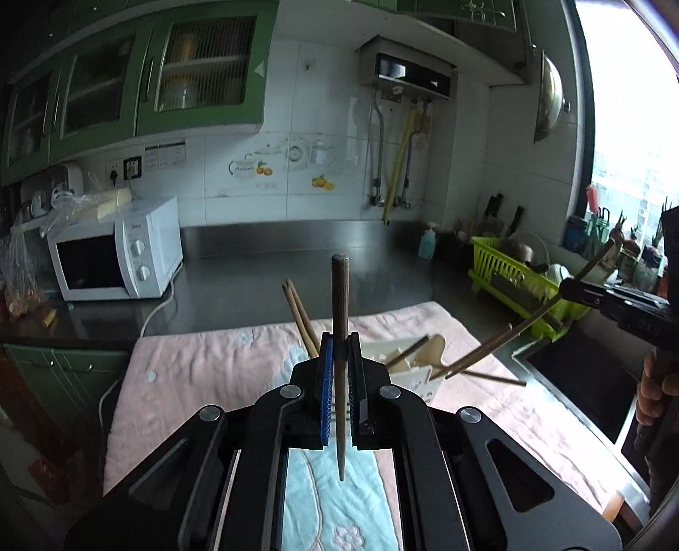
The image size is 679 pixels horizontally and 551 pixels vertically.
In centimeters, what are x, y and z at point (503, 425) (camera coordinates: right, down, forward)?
(28.5, 26.8, 34.0)

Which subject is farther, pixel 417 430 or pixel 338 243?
pixel 338 243

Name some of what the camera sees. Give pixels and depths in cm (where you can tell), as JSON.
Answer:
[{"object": "pink towel", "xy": [203, 364], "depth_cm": 43.1}, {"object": "chopstick", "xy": [339, 305]}, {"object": "holder", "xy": [416, 373], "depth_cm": 29.5}]

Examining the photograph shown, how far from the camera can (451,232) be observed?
43.55 inches

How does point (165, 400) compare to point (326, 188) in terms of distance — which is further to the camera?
point (326, 188)

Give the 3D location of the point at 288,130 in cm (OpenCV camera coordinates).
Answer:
(-20.5, -54.6, 87.6)

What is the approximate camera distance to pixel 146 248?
0.55m

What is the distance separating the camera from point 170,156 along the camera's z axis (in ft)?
2.45

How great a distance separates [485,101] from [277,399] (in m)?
1.38

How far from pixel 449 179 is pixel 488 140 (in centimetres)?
32.4

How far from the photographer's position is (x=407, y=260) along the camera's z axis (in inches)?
42.29

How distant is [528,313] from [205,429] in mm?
819

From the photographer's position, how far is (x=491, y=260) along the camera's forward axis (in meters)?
0.77

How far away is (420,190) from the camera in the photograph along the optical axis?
1.16 m

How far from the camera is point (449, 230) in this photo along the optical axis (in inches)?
44.50

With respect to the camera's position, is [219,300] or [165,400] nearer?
[165,400]

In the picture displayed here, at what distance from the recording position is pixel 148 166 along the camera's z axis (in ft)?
2.38

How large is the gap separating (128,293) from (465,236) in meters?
1.28
